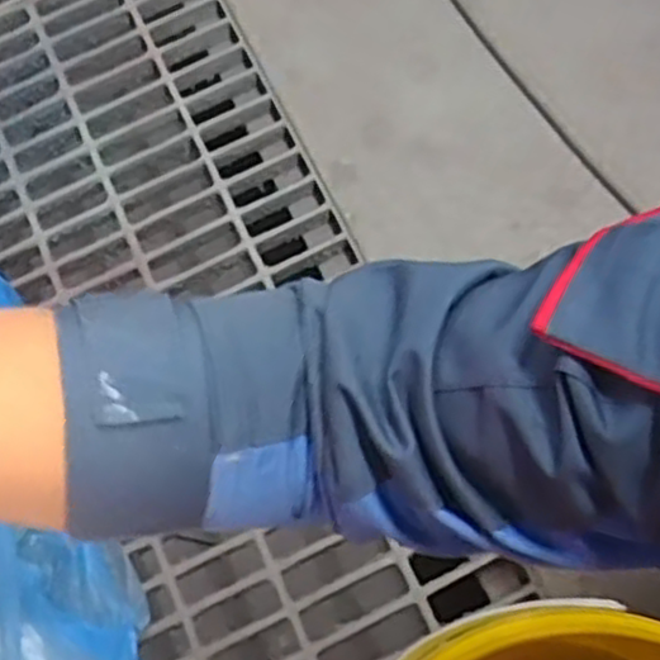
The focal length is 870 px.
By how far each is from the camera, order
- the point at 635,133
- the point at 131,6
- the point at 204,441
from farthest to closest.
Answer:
the point at 131,6 → the point at 635,133 → the point at 204,441

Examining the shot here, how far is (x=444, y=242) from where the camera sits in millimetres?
943

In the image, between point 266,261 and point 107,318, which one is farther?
point 266,261

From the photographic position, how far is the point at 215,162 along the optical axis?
39.84 inches

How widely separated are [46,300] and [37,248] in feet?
0.236

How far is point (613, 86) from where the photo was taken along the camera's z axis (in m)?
0.941

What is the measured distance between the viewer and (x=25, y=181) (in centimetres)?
102.5

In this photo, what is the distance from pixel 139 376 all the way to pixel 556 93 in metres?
0.762

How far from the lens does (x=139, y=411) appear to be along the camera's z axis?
1.015ft

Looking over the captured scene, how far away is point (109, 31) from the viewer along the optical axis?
1087 millimetres

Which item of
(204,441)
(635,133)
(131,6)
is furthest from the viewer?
(131,6)

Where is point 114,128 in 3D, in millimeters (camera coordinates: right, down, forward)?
(-262, -246, 1052)

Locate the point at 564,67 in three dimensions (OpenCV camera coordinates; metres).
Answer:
(0.260, -0.291, 0.951)

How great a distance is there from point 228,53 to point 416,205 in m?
0.317

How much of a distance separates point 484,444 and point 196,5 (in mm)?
946

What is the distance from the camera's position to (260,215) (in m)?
0.992

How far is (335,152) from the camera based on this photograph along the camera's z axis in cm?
98.4

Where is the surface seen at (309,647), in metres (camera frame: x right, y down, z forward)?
(-0.019, 0.299, 0.828)

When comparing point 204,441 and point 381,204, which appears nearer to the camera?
point 204,441

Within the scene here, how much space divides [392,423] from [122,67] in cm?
89.0

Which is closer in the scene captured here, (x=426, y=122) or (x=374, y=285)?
(x=374, y=285)

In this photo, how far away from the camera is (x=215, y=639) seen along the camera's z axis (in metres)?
0.837

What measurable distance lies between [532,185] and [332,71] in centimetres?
27.4
